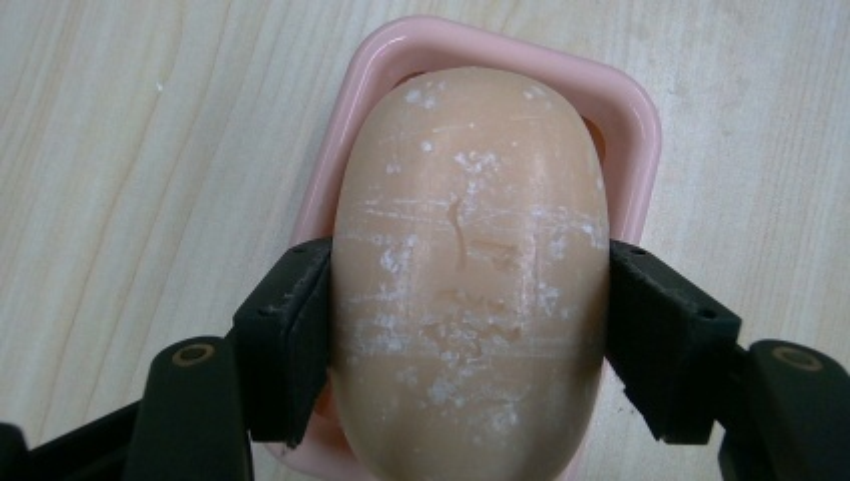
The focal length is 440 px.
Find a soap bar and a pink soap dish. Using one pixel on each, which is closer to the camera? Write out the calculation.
Soap bar: at (470, 255), depth ≈ 7.3 cm
Pink soap dish: at (419, 45), depth ≈ 11.5 cm
Compare the depths: 7.3 < 11.5
Closer: soap bar
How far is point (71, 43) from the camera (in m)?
0.148
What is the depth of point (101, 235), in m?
0.144
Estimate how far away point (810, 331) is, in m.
0.140
